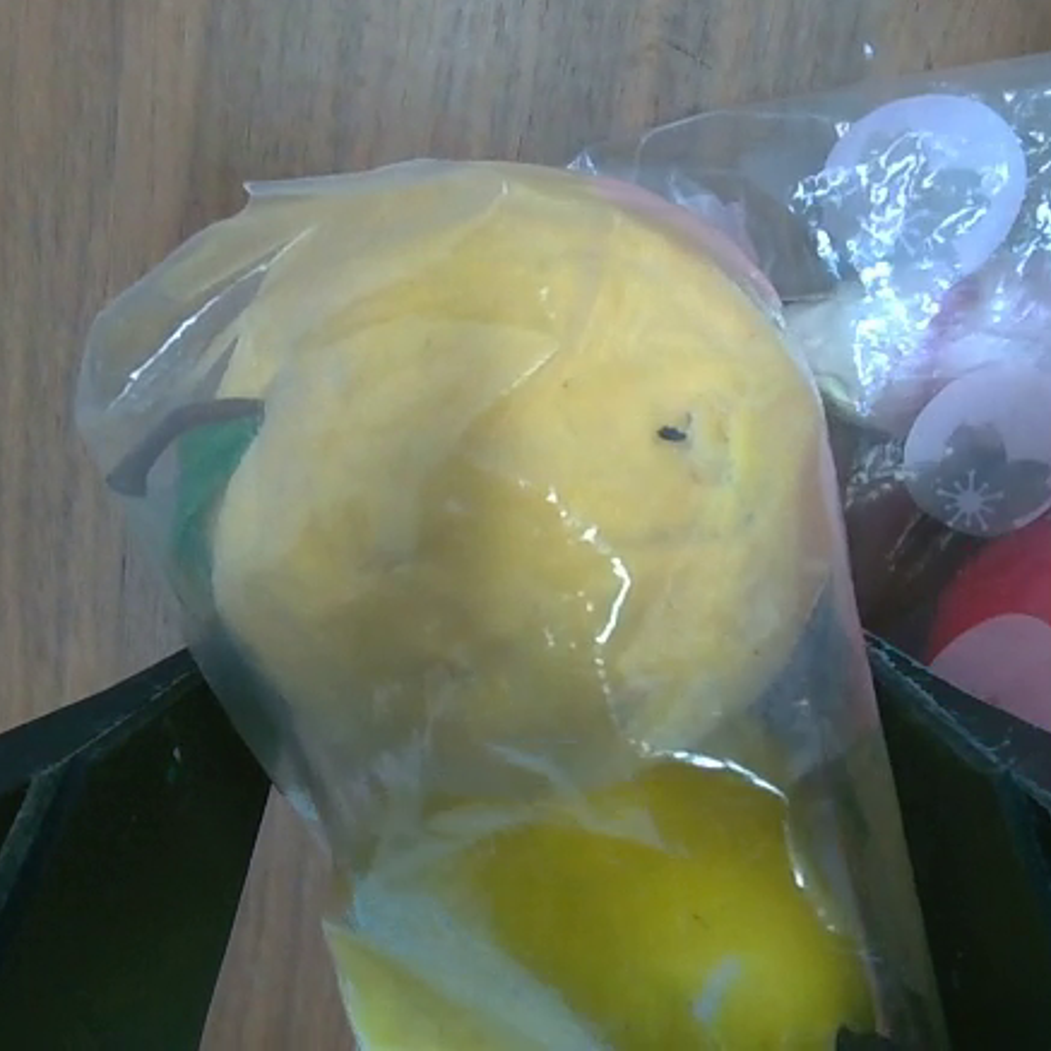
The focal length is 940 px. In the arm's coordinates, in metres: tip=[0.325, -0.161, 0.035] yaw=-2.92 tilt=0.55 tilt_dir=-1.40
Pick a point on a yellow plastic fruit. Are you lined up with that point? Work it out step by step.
Yellow plastic fruit: at (652, 912)
Where the gripper would land: (550, 636)
Error right in the picture ≈ 0.011 m
Error up in the picture ≈ -0.006 m
Picture right, in the arm's axes = (cos(yaw), sin(yaw)) = (cos(-2.92), sin(-2.92)) = (-0.976, -0.220)
Picture up, in the arm's axes = (-sin(yaw), cos(yaw)) = (0.220, -0.976)
Move = error right · picture right + error up · picture up = 0.011 · (-0.976, -0.220) + (-0.006) · (0.220, -0.976) = (-0.012, 0.003) m
Goal = tip + move = (0.325, -0.161) + (-0.012, 0.003) = (0.313, -0.158) m
Distance to move = √((-0.012)² + 0.003²) = 0.012 m
Lined up (within 0.02 m)? 0.012 < 0.02, so yes
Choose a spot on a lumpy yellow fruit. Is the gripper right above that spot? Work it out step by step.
Lumpy yellow fruit: at (525, 535)
Where the gripper would land: (550, 636)
Error right in the picture ≈ -0.001 m
Error up in the picture ≈ 0.035 m
Picture right, in the arm's axes = (cos(yaw), sin(yaw)) = (cos(-2.92), sin(-2.92)) = (-0.976, -0.220)
Picture up, in the arm's axes = (-sin(yaw), cos(yaw)) = (0.220, -0.976)
Move = error right · picture right + error up · picture up = -0.001 · (-0.976, -0.220) + 0.035 · (0.220, -0.976) = (0.009, -0.034) m
Goal = tip + move = (0.325, -0.161) + (0.009, -0.034) = (0.334, -0.195) m
Distance to move = √(0.009² + (-0.034)²) = 0.035 m
Lined up (within 0.02 m)? 0.035 ≥ 0.02, so no
